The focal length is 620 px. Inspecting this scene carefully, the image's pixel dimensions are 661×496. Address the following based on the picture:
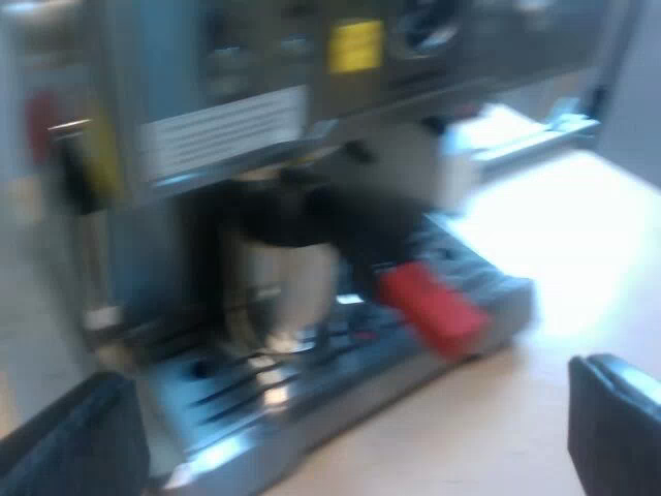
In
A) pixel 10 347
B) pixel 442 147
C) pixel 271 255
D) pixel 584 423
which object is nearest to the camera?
pixel 584 423

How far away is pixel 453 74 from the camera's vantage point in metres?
0.325

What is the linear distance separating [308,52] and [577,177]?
1.826 feet

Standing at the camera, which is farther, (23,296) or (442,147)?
(442,147)

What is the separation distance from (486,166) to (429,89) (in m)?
0.421

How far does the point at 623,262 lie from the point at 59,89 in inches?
20.70

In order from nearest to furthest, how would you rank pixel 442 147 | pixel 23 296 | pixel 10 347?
pixel 10 347 < pixel 23 296 < pixel 442 147

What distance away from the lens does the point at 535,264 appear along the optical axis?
0.611 m

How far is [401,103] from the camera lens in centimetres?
31.4

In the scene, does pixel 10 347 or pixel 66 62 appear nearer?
pixel 66 62

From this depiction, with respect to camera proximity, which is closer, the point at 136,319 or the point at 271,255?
the point at 271,255

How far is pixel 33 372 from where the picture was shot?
0.418 m

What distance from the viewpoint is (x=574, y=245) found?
2.091 ft

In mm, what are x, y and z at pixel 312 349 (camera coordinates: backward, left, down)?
(-434, 18, 60)

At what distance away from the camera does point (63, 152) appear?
1.115 ft

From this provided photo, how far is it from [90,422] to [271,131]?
19.8 cm

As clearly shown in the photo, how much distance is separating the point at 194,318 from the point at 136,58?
9.93 inches

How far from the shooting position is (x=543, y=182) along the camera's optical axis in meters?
0.729

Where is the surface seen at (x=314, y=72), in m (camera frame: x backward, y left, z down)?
(-0.275, 0.011, -0.084)

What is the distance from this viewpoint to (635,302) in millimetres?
574

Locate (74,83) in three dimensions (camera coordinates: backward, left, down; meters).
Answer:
(-0.270, 0.113, -0.077)

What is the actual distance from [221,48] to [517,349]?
0.372 metres

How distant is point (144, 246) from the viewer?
0.408 m
